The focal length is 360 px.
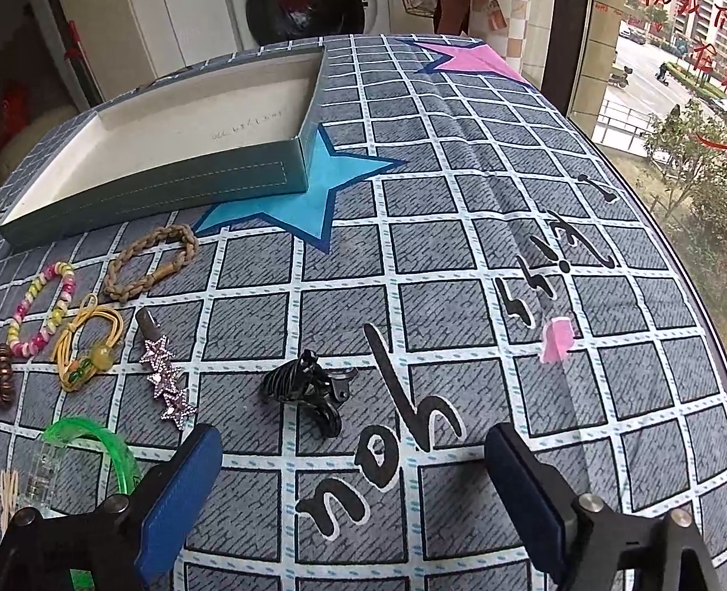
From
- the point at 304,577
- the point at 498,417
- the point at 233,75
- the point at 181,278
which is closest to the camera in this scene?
the point at 304,577

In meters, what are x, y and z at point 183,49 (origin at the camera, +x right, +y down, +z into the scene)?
(-0.742, -1.073, 1.142)

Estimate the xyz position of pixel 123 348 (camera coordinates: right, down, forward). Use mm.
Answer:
(-120, 24, 152)

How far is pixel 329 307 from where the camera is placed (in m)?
0.157

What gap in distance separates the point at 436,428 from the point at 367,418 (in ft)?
0.084

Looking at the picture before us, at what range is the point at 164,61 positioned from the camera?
1.019 metres

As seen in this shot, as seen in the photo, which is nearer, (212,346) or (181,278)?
(212,346)

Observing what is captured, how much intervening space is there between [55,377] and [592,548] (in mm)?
240

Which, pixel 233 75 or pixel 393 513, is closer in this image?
pixel 393 513

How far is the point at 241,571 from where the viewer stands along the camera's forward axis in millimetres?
94

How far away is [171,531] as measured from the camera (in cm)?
6.6

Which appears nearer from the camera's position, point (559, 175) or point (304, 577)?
point (304, 577)

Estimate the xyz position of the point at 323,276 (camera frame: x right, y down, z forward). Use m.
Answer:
(-0.018, -0.009, 0.169)

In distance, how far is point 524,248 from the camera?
173mm

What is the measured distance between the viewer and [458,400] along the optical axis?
0.129m

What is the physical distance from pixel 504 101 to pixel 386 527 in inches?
13.15

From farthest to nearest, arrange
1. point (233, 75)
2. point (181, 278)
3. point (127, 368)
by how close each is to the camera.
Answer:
point (233, 75) > point (181, 278) > point (127, 368)

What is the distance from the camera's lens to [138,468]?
0.380 feet

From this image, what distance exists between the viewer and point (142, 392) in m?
0.137

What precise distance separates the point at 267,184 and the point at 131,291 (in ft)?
0.321

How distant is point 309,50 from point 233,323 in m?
0.303

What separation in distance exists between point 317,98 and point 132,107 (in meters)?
0.272

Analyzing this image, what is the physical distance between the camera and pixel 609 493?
10.1 centimetres
